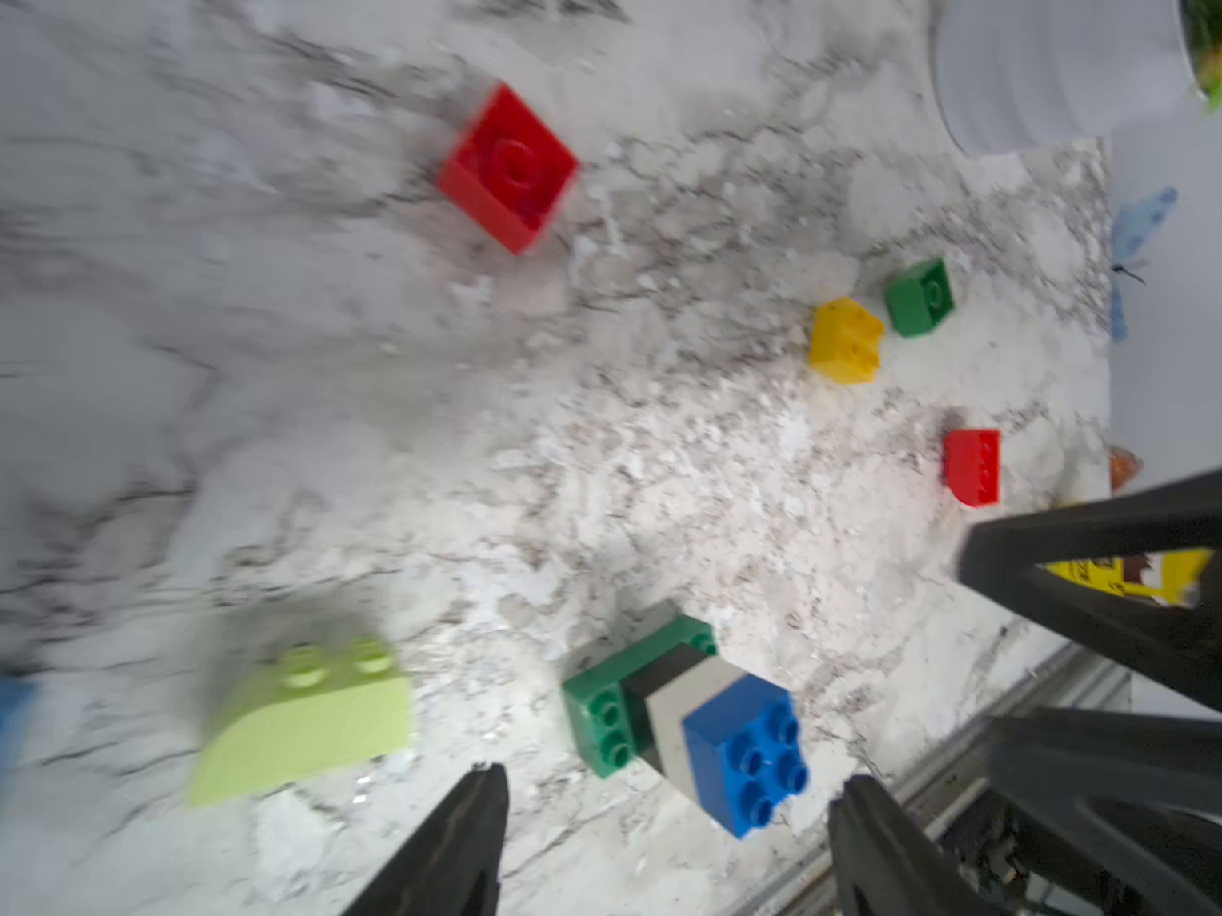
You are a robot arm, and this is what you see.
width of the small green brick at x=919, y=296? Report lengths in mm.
That'd be about 41 mm.
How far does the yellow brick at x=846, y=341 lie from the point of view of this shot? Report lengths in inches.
The camera is 10.6 in from the yellow brick at x=846, y=341.
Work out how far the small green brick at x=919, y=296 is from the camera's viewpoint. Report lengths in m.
About 0.300 m from the camera.
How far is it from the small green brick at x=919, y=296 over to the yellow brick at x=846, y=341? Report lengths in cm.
Somewhere around 6.8 cm.
